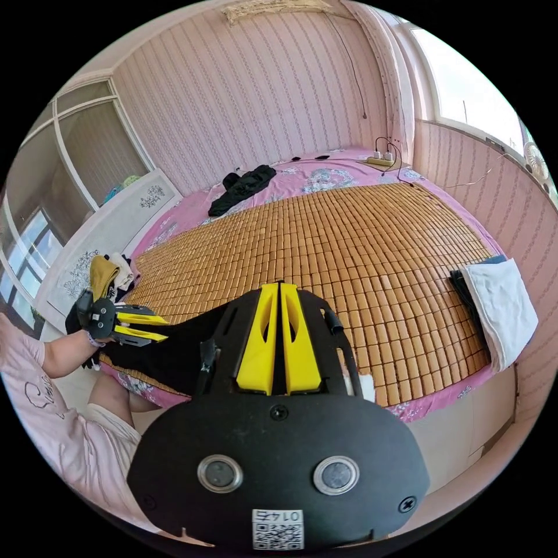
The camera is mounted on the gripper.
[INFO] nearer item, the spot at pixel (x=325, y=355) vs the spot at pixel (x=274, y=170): spot at pixel (x=325, y=355)
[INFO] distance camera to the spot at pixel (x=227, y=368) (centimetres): 6.1
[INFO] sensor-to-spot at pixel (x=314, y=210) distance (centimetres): 59.1
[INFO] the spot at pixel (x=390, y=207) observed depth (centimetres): 48.1
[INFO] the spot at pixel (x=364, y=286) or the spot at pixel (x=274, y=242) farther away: spot at pixel (x=274, y=242)
